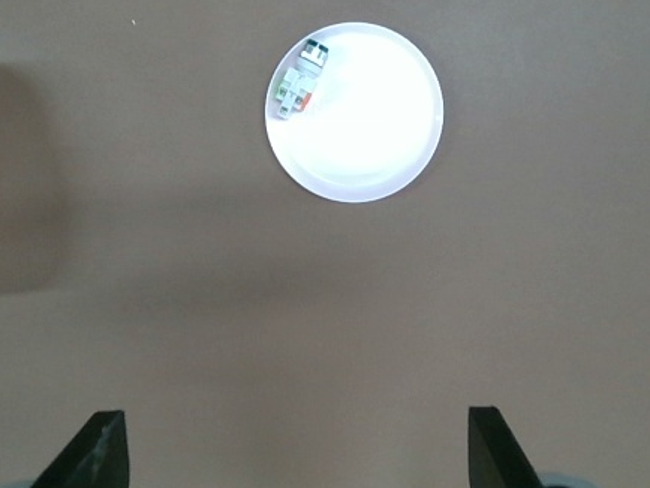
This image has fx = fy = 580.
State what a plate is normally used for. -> A plate is normally used for holding or serving food.
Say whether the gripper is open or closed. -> The gripper is open, with its two fingers spread wide apart.
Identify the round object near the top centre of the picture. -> It is a white plate.
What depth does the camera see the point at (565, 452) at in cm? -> 68.4 cm
